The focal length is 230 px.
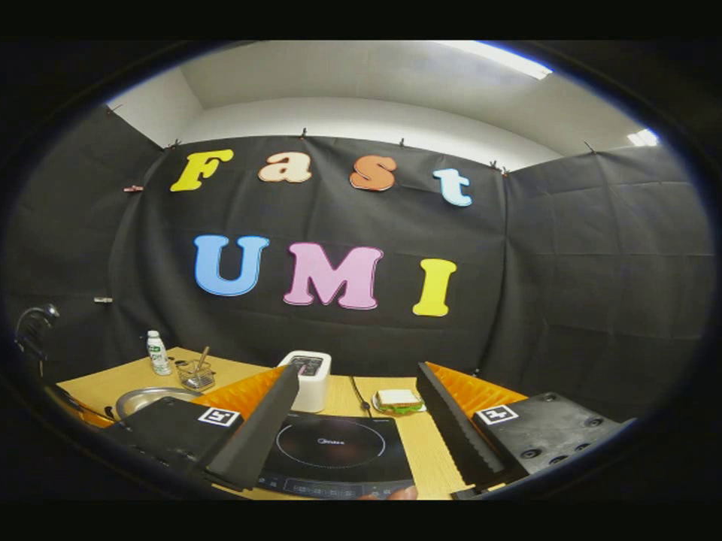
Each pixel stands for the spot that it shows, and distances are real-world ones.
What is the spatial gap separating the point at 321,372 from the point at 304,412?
0.436 ft

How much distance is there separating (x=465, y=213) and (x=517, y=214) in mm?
287

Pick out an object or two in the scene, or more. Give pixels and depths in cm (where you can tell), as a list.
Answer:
- cooktop (333,447): 29.9 cm
- pot (153,398)

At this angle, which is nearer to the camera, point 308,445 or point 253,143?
point 308,445

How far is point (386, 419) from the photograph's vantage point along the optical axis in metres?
0.44

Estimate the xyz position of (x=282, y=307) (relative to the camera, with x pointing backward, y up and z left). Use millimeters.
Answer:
(-804, -154, 293)

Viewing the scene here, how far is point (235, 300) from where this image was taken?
0.79 meters

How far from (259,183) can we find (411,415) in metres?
1.09

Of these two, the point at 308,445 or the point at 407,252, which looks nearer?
the point at 308,445

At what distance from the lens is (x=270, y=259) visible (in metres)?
0.81

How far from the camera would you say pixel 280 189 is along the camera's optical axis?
2.702ft

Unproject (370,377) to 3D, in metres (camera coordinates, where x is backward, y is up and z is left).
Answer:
(-0.807, -0.477, -0.039)

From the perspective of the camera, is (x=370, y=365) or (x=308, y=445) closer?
(x=308, y=445)

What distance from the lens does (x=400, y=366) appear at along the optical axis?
836 millimetres

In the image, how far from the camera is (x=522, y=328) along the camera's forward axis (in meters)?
0.75

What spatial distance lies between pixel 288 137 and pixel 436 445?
1.36 m

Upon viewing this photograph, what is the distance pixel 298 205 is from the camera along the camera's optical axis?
0.83m

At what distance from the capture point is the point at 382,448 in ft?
1.03
